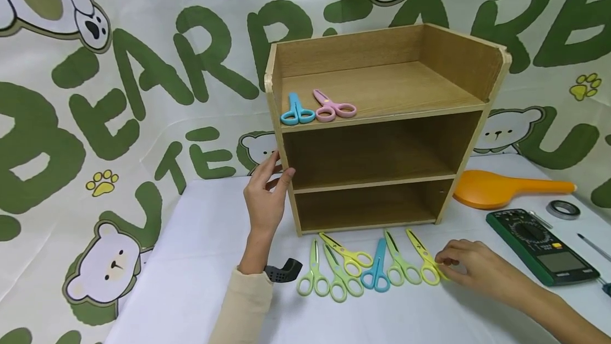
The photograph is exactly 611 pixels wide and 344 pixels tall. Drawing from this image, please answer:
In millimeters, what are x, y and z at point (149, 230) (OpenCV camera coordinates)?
(-394, 165, 628)

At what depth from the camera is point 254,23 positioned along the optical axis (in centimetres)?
51.1

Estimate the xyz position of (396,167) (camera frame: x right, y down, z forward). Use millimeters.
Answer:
(182, -11, 516)

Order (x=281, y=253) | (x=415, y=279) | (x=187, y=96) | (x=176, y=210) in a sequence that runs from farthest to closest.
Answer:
(x=176, y=210) → (x=187, y=96) → (x=281, y=253) → (x=415, y=279)

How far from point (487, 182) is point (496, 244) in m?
0.18

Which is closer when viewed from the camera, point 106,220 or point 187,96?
point 106,220

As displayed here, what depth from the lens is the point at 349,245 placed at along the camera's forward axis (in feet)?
1.84

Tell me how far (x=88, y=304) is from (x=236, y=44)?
0.61 metres

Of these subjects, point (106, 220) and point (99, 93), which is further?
point (106, 220)

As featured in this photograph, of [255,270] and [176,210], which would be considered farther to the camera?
[176,210]

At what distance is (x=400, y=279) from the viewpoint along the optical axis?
1.612 ft

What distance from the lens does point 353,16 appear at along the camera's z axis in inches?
20.27

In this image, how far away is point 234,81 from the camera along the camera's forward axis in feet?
1.95

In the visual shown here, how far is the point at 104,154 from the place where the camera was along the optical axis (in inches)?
17.78

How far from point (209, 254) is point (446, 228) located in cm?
52.9

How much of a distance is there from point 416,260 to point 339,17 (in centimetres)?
56.1

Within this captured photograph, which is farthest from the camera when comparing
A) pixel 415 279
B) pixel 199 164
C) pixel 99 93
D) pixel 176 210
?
pixel 199 164

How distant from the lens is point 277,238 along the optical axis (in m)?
0.60

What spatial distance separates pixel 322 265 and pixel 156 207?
1.479 ft

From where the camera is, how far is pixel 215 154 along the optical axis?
0.74 meters

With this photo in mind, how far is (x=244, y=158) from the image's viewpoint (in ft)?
2.45

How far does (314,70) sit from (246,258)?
45.6 cm

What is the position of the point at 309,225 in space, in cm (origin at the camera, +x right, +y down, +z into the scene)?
(0.8, 13.6, 58.2)
